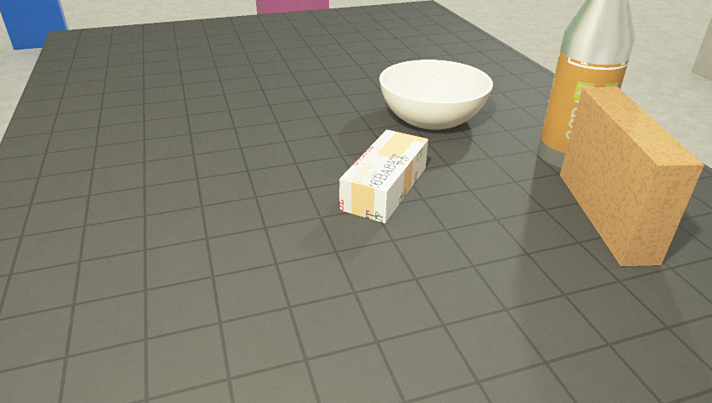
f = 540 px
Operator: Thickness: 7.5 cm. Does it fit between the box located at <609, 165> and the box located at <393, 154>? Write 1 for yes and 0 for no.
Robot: 1
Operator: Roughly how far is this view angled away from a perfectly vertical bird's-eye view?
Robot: About 55 deg
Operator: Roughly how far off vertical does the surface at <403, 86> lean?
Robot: About 32 deg
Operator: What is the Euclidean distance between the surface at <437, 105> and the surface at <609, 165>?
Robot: About 16.4 cm
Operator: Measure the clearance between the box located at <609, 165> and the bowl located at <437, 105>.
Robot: About 9.3 cm
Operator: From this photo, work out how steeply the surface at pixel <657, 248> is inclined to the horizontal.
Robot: About 90 deg
